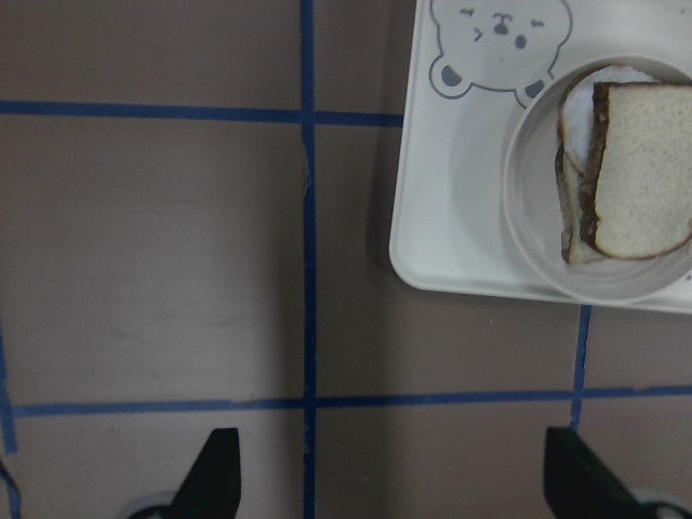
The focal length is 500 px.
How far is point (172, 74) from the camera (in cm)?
37.3
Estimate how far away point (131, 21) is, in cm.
36.4
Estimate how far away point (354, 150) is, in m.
0.396
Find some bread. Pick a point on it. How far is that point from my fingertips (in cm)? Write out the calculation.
Where the fingertips would meet: pixel (387, 441), depth ≈ 16.0 cm
Bread: pixel (635, 194), depth ≈ 37.7 cm
Forward = object depth - fingertip depth = 37.7 - 16.0 = 21.7 cm
Right of the fingertips ≈ 20.3 cm
Down from the fingertips ≈ -10.8 cm
Total distance = √(forward² + right² + down²) = √(21.7² + 20.3² + (-10.8)²) = 31.6 cm
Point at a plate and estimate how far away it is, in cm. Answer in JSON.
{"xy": [609, 281], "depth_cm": 43.2}
